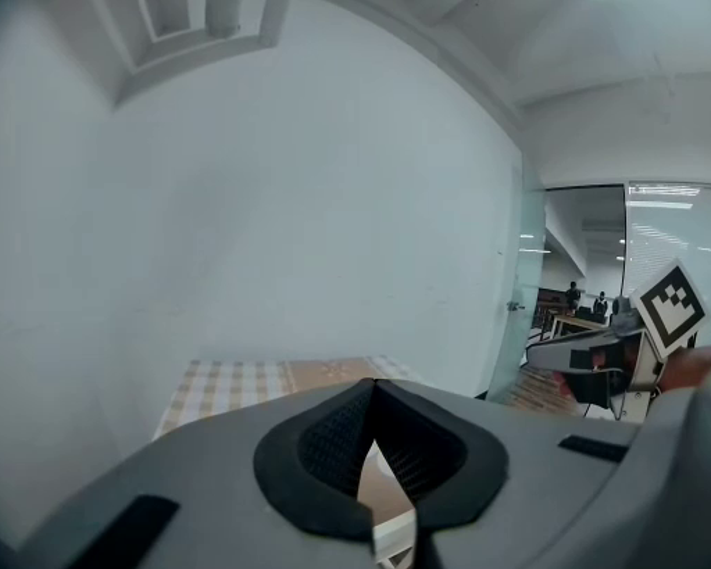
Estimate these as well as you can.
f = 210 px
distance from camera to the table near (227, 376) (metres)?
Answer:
Close to 0.551 m.
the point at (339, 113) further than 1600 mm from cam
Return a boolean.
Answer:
false
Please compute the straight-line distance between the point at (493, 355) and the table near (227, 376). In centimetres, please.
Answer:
Looks like 190.2 cm.
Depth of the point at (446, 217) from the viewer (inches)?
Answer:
That's 43.5 in.
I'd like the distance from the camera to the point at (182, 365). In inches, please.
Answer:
It's about 24.1 in away.
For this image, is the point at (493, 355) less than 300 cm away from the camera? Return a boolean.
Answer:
true
